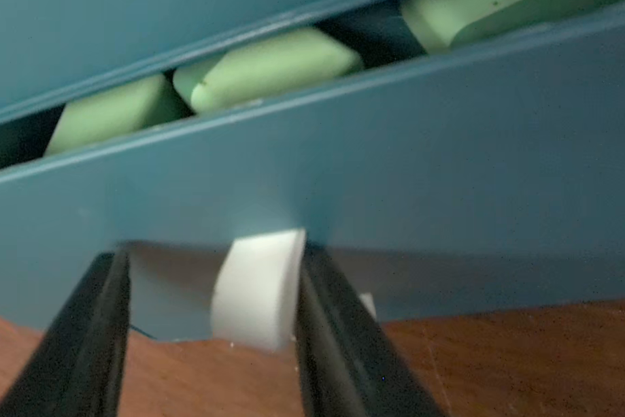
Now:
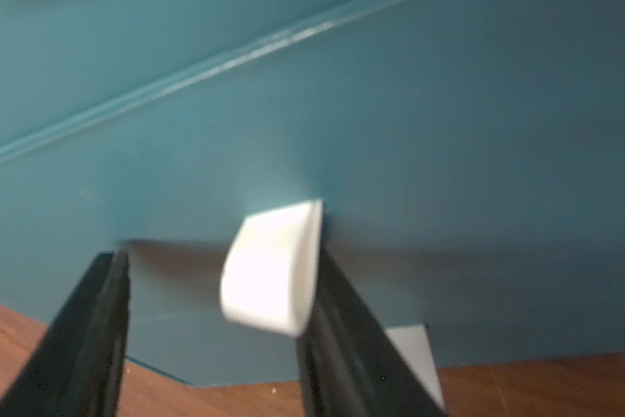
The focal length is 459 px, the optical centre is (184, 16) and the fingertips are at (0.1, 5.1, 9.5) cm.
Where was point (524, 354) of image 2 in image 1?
[448, 310]
